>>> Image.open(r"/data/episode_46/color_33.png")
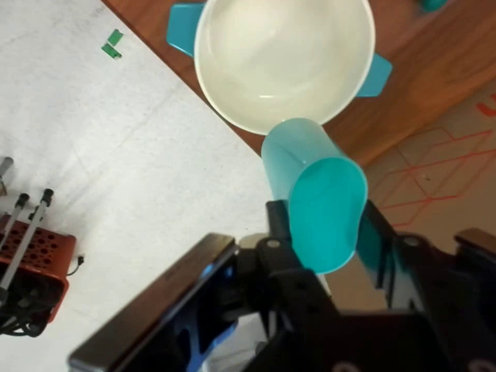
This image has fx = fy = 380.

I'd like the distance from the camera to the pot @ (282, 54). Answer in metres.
0.32 m
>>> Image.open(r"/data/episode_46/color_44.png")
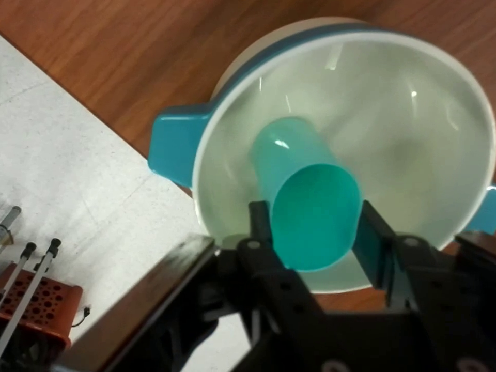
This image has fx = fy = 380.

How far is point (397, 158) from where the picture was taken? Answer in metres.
0.21 m
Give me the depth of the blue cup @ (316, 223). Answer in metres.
0.18 m
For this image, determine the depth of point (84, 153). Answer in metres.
1.10 m
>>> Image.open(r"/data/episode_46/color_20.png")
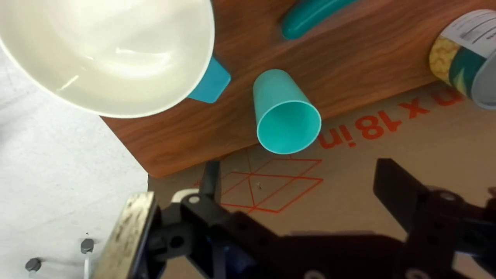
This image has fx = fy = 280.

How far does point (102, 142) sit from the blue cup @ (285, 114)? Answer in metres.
1.16 m
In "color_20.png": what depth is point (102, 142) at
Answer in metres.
1.21 m
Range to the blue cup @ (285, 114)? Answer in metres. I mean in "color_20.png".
0.24 m
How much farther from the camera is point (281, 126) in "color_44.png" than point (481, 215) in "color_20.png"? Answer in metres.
0.09 m
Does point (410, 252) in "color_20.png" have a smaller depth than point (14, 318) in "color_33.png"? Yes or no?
yes
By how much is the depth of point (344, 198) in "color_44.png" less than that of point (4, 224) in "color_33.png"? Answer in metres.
1.14 m
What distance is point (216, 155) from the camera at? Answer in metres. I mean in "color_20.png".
0.31 m
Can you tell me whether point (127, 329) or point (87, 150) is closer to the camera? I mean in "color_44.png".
point (127, 329)
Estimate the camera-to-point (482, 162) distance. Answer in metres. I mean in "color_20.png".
0.24 m
